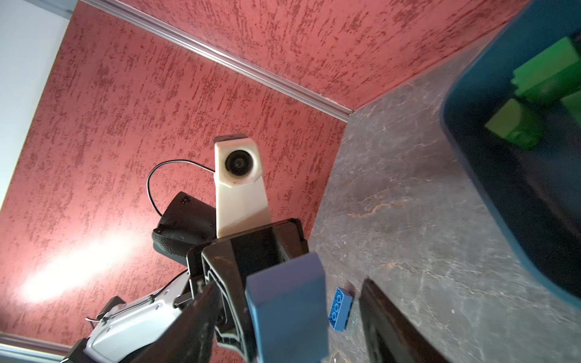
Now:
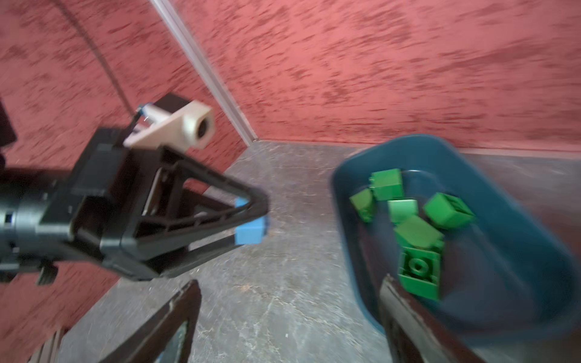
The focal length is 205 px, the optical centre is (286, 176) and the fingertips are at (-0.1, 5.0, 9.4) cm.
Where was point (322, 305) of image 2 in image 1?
[491, 273]
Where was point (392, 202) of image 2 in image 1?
[570, 98]
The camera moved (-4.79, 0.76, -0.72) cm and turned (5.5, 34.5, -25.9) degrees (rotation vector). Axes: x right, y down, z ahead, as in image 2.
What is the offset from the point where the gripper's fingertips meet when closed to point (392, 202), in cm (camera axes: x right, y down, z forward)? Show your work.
Match in image 1: (570, 98)
Lens distortion: small
Corrected for the turn = (570, 98) rotated by (-5.5, -34.5, 25.9) degrees = (360, 204)
Disparity in x = 360 − 392 = -32 px
Pixels from centre = 360 − 286 = 74 px
Depth = (focal length × move right − pixels from centre × move ahead) / disparity = (205 × (-4.79) − 74 × (-0.72)) / (-32) = (-981.95 − (-53.28)) / (-32) = -928.67 / (-32) = 29.0 cm
Right of the camera ≈ 15.1 cm
Down from the camera ≈ 3.5 cm
From the fingertips = (right, down, depth) − fingertips = (15.1, 3.5, 29.0) − (-0.1, 5.0, 9.4) = (15.2, -1.5, 19.6) cm
Between the fingers? no
